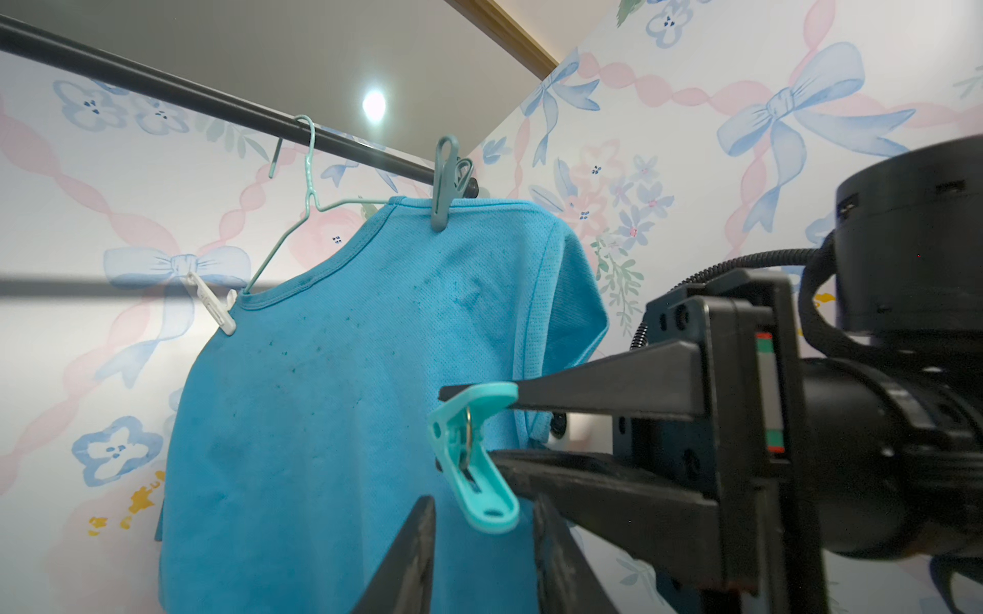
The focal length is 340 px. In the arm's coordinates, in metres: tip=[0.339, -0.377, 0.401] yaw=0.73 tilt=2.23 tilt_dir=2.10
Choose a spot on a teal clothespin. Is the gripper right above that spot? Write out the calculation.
Teal clothespin: pixel (452, 446)
Spot straight below the gripper: (485, 506)
Offset right in the image ≈ -0.006 m
Offset up in the image ≈ 0.001 m
Image right, in the arm's axes = (cos(yaw), sin(yaw)) = (cos(0.73), sin(0.73)) = (0.745, 0.667)
Image up, in the arm's axes = (-sin(yaw), cos(yaw)) = (-0.667, 0.745)
Move = offset right × image right + offset up × image up = -0.006 × (0.745, 0.667) + 0.001 × (-0.667, 0.745) = (-0.005, -0.003) m
Goal = tip + move = (0.339, -0.377) + (-0.005, -0.003) = (0.334, -0.380) m
Distance to move = √((-0.005)² + (-0.003)²) = 0.006 m
Lined up (within 0.02 m)? 0.006 < 0.02, so yes
